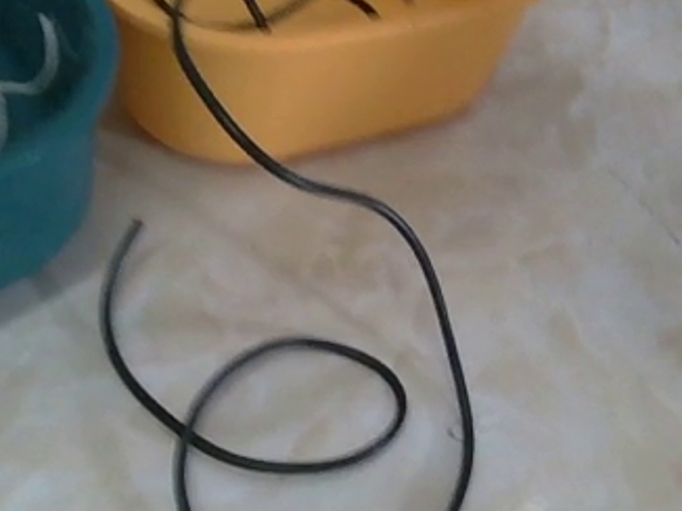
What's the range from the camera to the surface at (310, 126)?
262 mm
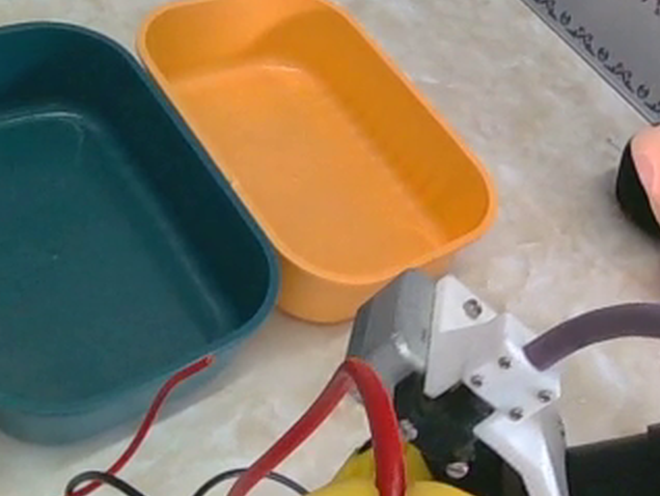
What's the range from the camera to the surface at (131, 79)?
499 mm
